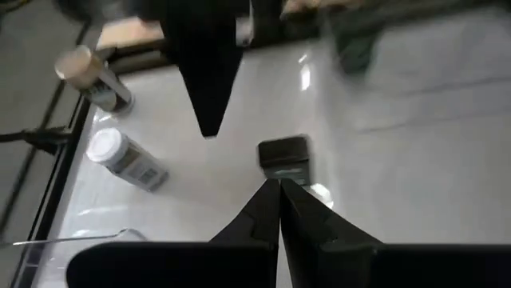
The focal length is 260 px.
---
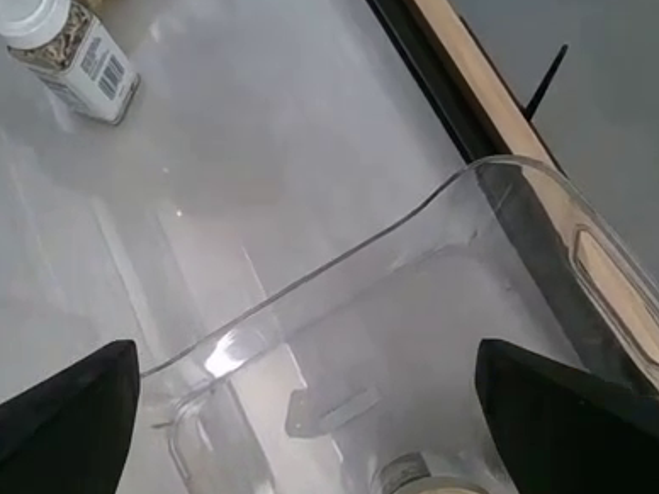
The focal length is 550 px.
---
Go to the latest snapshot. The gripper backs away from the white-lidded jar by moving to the right.
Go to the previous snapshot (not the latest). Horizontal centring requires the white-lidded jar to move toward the right.
